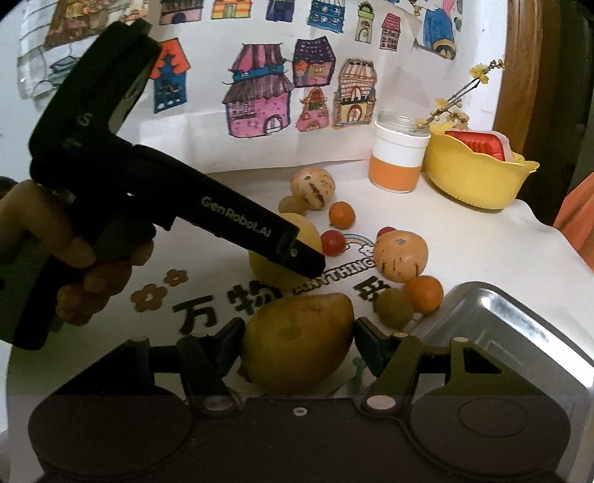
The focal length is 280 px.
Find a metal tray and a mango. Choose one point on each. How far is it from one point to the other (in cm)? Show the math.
Metal tray: at (512, 327), depth ≈ 18.7 cm
Mango: at (297, 342), depth ≈ 11.5 cm
Offset in the image plane ≈ 19.2 cm
Depth offset = 18.7 - 11.5 = 7.2 cm
Straight-line distance = sqrt(offset in the image plane^2 + depth offset^2) = sqrt(19.2^2 + 7.2^2) = 20.5 cm
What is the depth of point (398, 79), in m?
0.336
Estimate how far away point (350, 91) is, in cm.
31.5
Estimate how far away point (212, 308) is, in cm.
19.7
